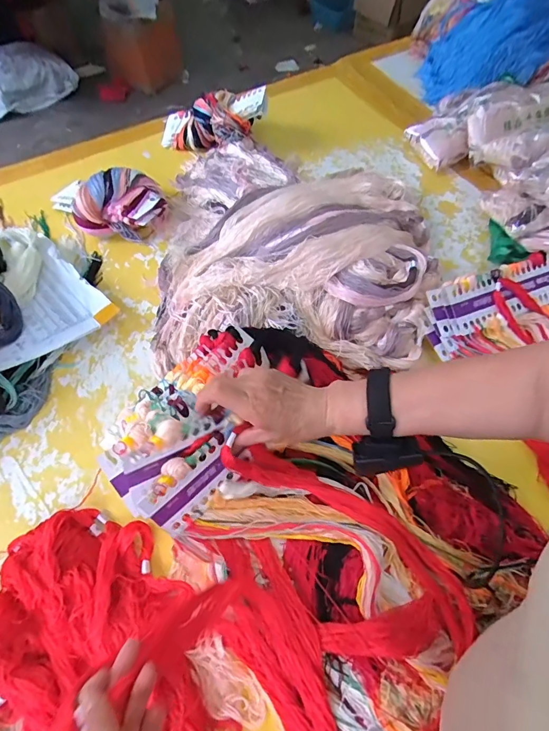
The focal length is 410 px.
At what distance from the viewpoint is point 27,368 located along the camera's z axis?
2.090 feet

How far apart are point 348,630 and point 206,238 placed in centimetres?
68.3

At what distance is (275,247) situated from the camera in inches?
28.19

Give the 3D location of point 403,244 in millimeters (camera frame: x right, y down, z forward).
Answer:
(238, -224, 753)

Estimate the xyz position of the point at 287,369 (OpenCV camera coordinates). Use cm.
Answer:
(1.5, 0.5, 48.2)

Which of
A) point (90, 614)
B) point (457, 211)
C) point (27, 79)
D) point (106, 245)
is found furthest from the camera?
point (27, 79)

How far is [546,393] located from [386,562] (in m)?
0.269

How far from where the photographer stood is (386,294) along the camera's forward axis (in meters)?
0.681

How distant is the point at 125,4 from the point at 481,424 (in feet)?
9.332

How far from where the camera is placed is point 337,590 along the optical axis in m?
0.472

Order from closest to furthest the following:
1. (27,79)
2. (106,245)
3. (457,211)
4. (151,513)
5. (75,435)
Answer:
(151,513)
(75,435)
(106,245)
(457,211)
(27,79)

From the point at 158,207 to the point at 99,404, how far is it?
40.4cm

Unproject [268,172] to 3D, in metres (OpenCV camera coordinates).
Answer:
(-0.012, -0.405, 0.853)

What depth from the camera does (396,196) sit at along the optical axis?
2.771 feet

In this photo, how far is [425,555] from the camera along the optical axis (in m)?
0.490

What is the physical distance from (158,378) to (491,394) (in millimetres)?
492

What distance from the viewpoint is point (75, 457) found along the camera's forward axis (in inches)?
23.97

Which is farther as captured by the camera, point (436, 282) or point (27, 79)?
point (27, 79)

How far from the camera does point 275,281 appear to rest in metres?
0.699

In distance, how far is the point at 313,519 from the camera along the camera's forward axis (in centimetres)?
49.2

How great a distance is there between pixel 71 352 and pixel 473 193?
0.935 m

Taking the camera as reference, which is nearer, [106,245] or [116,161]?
[106,245]

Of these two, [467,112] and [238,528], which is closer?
[238,528]
